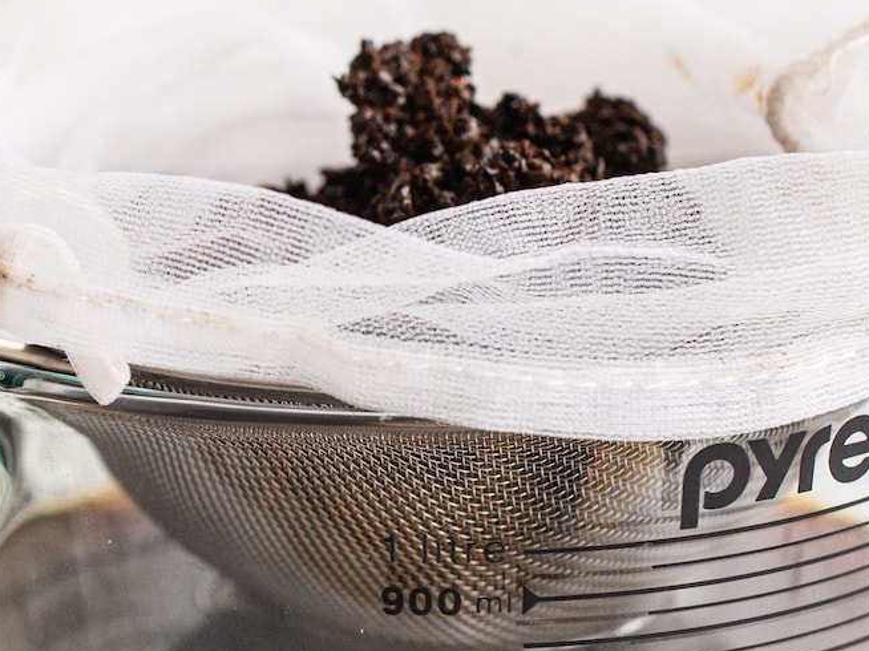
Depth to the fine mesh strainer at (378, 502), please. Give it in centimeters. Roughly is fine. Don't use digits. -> fifty-two centimetres
